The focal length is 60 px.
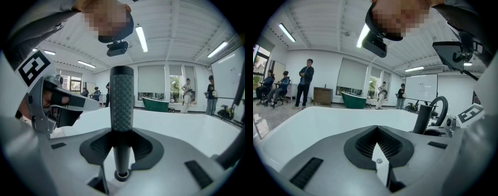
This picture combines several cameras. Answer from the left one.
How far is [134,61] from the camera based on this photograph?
111.24 inches

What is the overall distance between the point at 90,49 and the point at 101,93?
3002 millimetres

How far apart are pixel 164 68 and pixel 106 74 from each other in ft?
12.187

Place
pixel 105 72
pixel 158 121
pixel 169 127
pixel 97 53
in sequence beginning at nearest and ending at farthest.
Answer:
pixel 169 127
pixel 158 121
pixel 97 53
pixel 105 72

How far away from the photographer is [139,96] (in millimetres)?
3200

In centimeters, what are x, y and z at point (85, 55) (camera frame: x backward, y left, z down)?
(-217.2, 183.5, -212.5)

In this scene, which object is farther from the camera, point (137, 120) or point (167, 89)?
point (167, 89)

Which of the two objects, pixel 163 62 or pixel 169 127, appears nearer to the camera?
pixel 169 127

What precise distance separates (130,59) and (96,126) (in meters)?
3.142

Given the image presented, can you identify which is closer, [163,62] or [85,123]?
[85,123]

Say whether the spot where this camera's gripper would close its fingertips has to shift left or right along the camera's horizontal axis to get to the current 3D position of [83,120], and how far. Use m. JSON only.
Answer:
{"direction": "left", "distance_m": 0.295}

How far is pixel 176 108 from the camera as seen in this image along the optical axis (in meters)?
2.224

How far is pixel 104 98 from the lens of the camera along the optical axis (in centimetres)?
373.2

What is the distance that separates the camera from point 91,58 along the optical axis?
8.300 ft

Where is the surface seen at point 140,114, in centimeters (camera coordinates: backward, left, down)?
(-57.8, -19.2, 16.0)

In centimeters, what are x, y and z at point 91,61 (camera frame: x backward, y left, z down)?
(-293.1, 192.0, -225.5)

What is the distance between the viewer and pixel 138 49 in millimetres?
2011

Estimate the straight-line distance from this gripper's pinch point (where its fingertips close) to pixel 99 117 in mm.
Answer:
420

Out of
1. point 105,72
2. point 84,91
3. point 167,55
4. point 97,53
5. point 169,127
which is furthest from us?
point 105,72

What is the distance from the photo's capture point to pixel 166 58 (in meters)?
2.058

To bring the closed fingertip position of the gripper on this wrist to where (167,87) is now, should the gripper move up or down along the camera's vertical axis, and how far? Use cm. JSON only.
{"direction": "up", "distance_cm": 61.0}

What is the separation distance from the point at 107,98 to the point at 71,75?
361.8cm

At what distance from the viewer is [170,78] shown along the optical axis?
2.339 m

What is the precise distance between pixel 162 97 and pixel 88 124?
3328 millimetres

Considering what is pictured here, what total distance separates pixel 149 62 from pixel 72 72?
5.158 meters

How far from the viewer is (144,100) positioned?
240.1 cm

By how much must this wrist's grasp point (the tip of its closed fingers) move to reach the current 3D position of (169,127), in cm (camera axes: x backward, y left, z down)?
(-24.2, -36.6, 17.3)
